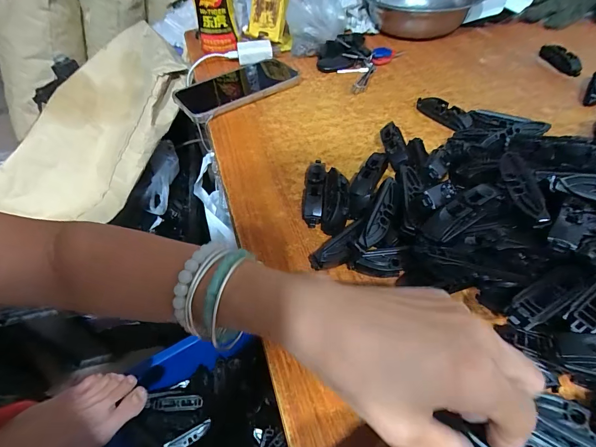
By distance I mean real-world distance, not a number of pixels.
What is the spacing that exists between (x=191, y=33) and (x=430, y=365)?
2.175 ft

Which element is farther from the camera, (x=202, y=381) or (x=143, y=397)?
(x=202, y=381)

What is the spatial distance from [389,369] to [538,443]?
0.107 metres

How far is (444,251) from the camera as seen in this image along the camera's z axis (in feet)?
0.741

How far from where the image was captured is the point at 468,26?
1.818 feet

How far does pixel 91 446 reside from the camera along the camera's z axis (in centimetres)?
35.6

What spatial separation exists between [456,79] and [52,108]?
2.508 feet

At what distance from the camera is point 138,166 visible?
25.88 inches

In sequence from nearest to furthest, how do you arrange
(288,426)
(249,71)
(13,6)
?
(288,426) < (249,71) < (13,6)

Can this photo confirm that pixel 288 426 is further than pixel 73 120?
No

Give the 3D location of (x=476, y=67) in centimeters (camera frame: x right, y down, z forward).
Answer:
(26.1, -22.8, 47.4)

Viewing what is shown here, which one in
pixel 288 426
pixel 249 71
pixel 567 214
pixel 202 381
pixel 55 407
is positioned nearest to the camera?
pixel 288 426

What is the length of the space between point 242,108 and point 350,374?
14.60 inches

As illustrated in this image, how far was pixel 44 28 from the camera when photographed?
1.104 m

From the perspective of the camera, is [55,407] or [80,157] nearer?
[55,407]

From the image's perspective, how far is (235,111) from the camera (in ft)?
1.390

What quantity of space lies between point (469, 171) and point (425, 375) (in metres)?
0.205

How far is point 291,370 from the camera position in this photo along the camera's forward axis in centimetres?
21.4

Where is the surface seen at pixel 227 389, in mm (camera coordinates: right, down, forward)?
(-117, 274, 536)

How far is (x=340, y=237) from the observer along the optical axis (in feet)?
0.870

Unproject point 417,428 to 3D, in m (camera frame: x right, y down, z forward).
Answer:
(0.052, 0.089, 0.142)

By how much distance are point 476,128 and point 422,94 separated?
0.105 meters

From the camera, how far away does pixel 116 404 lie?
1.259 ft
